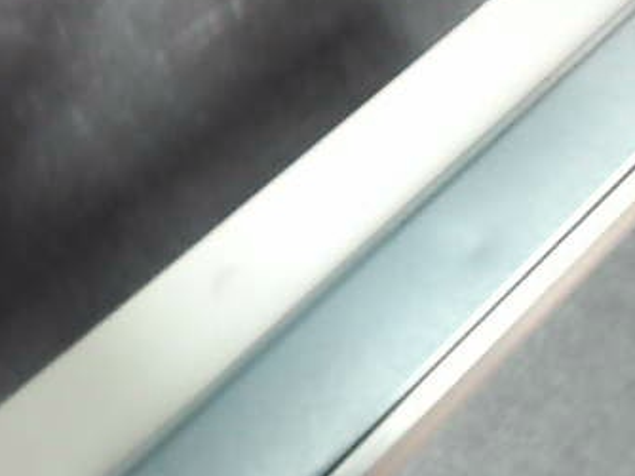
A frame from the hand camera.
1. Tell me the distance from the viewpoint to the point at (423, 315).
A: 10.6 cm
B: 5.6 cm
C: 2.9 cm
A
2. Is the gap between the camera and the point at (343, 296) smaller than 20 cm?
A: Yes
B: No
A
3. which of the point at (457, 290) and the point at (556, 358) does the camera see from farther away
A: the point at (556, 358)
B: the point at (457, 290)
A
